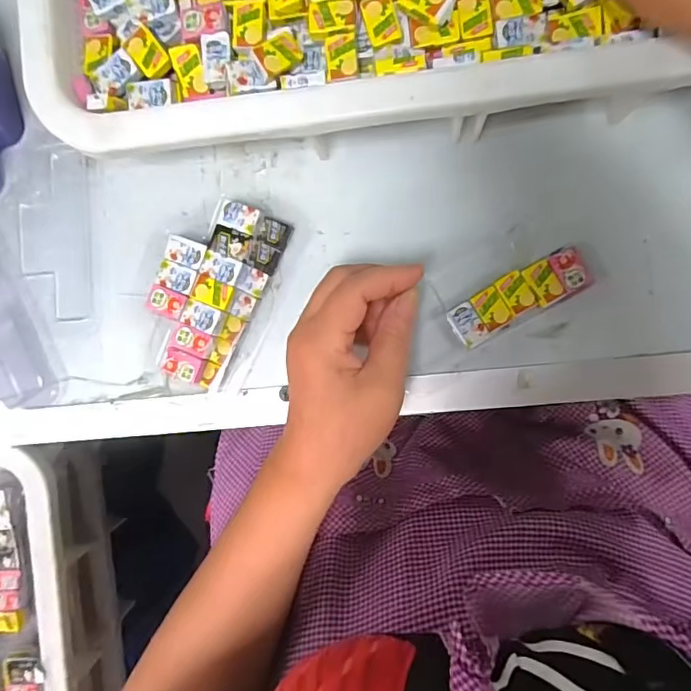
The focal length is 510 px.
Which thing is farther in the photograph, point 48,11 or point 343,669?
point 48,11

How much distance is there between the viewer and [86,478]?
0.55 metres

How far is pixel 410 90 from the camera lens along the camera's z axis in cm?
25.4

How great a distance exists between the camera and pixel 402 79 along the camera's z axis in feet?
0.84

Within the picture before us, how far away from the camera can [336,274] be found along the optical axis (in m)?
0.28

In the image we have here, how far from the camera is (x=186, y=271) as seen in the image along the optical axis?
12.83 inches

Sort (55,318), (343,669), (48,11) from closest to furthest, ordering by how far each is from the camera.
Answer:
(343,669)
(48,11)
(55,318)

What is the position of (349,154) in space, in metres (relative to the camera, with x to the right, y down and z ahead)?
(0.003, -0.123, 0.329)

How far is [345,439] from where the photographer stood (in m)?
0.27

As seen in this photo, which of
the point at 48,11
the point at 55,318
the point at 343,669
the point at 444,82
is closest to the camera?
the point at 343,669

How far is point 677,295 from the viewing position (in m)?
0.30

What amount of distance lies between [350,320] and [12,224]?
0.27 m

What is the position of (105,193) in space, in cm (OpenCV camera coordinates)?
(-16.6, -10.5, 35.3)

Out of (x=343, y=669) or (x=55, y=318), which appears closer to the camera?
(x=343, y=669)

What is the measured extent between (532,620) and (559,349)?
0.493 ft

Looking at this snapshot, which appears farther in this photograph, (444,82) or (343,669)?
(444,82)

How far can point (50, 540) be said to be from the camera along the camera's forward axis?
0.42m

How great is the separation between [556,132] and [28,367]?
377mm

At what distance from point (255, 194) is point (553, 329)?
0.684 feet

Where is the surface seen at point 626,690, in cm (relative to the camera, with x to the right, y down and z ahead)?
(10.3, 12.7, 18.8)

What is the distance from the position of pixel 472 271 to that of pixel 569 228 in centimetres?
6.3

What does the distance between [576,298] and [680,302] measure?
2.37 inches

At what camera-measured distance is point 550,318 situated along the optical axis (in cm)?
31.2
